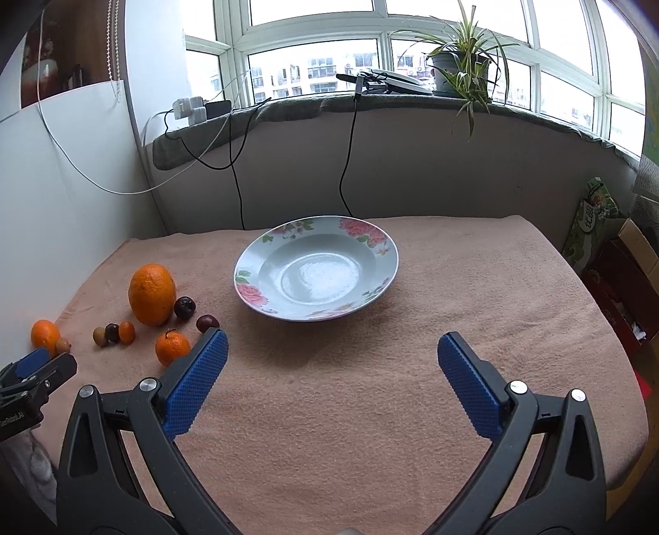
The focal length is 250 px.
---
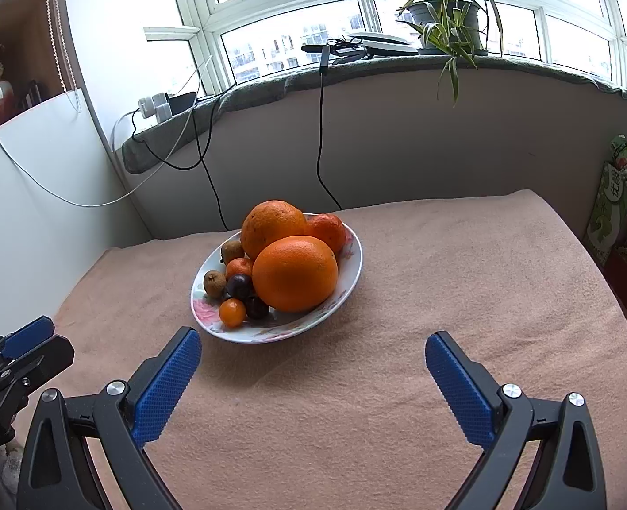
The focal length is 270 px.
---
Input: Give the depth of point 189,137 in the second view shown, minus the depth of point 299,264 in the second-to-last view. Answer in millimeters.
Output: 143 mm.
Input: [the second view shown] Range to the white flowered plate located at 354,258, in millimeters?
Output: ~248 mm.
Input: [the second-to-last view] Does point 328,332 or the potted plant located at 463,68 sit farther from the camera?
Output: The potted plant located at 463,68.
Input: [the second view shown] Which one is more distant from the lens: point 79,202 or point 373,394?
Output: Point 79,202.
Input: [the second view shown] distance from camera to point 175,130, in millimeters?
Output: ~446 mm.
